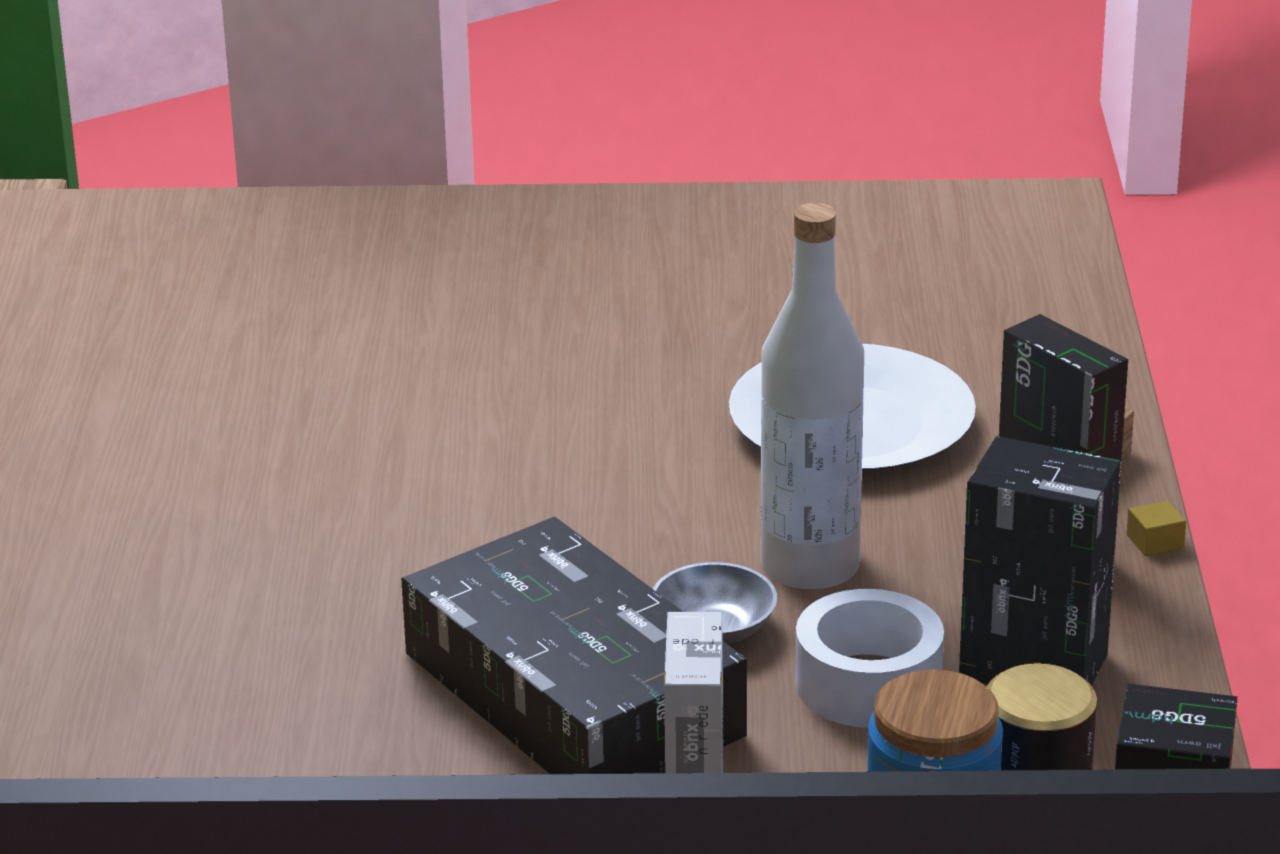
Prompt: Checking: how far is the bottle seen at (812, 421) from my camera right now?
Response: 8.0 feet.

Prompt: What's the camera's distance to the box seen at (694, 692)?
Response: 6.9 feet.

Prompt: Would you say the block seen at (1156, 528) or the surface at (1252, 79) is farther from the camera?
Response: The surface at (1252, 79).

Prompt: Can you tell how far the surface at (825, 658) is from the camera?
Response: 7.7 feet.

Prompt: Work out how far the surface at (514, 680) is from the camera's viewpoint.
Response: 7.6 feet.

Prompt: Need depth of the bowl seen at (722, 593) from the camera.
Response: 8.1 feet.

Prompt: distance camera the surface at (705, 223)
Response: 9.9 feet.

Prompt: What is the distance between the bottle seen at (812, 421) and the box seen at (694, 692), measured point to point?
Response: 1.2 feet.

